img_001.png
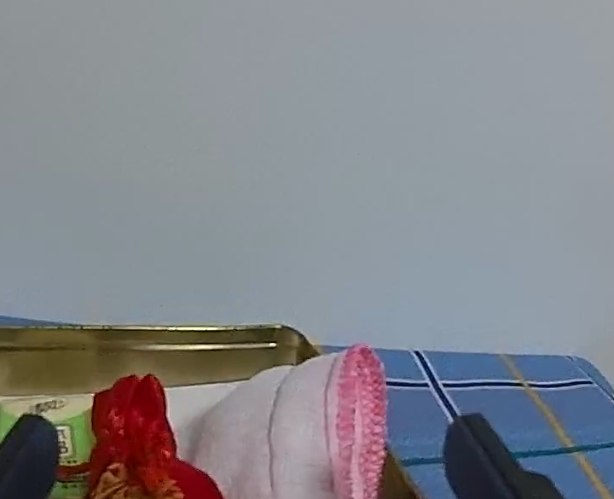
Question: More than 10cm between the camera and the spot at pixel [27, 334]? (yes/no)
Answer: Yes.

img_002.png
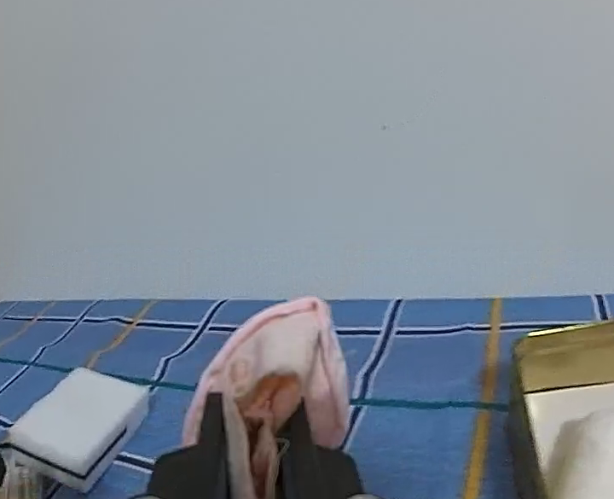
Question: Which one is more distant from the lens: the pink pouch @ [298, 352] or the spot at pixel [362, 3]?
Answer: The spot at pixel [362, 3].

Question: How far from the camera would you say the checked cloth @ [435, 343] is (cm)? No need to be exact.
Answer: 34cm.

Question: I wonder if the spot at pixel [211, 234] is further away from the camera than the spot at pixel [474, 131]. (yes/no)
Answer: Yes.

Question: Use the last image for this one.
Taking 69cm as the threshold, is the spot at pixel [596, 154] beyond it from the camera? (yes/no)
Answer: No.

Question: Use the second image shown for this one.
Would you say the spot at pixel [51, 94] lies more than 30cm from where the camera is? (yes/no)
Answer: Yes.

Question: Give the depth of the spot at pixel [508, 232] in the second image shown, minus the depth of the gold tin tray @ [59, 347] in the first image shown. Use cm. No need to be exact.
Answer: 11cm.

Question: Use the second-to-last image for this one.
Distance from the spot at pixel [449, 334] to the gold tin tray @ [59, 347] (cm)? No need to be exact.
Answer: 27cm.

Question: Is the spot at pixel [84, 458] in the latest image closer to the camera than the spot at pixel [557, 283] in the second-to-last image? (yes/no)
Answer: Yes.

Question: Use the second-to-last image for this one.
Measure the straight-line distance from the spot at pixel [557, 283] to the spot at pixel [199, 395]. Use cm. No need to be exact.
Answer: 29cm.

